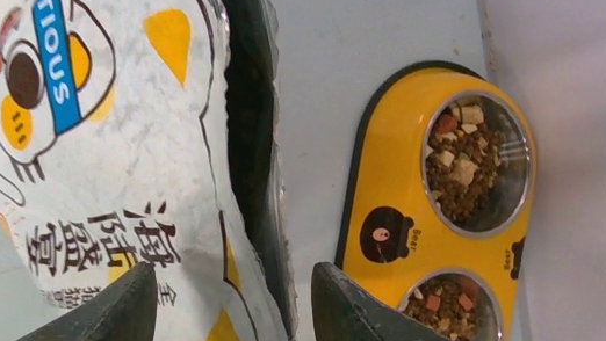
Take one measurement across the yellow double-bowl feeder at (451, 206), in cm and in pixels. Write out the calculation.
True size ≈ 18.5 cm
Opposite edges: (347, 189), (528, 219)
Size in pixels = √((528 - 347)² + (219 - 189)²) = 183 px
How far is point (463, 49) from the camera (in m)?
0.522
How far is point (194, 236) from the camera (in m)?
0.171
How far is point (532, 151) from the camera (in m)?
0.491
